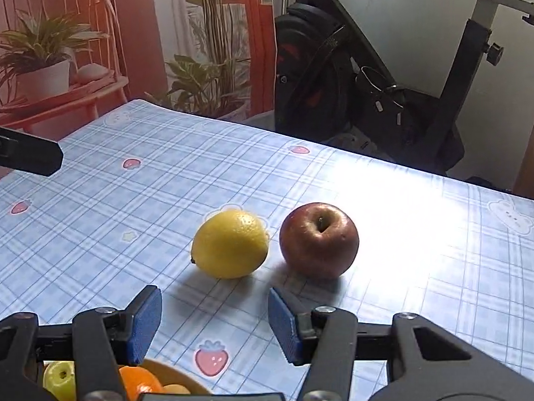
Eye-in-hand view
Operator: To set a block down between the small orange at (138, 382) and the apple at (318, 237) in the image, which side of the apple should it go on, right or left?
Robot: left
Operator: A curtain drawn across the picture starting from the left side would cover which first, the small orange at (138, 382) or the apple?
Robot: the small orange
Operator: With view-space z negative in front of the camera, would the apple or the small orange at (138, 382) have a z of smaller magnitude? Answer the apple or the small orange at (138, 382).
Robot: the small orange
Operator: In top-left-origin pixel coordinates, is the y of the small orange at (138, 382) minus the y of the apple positive or negative?
Robot: positive
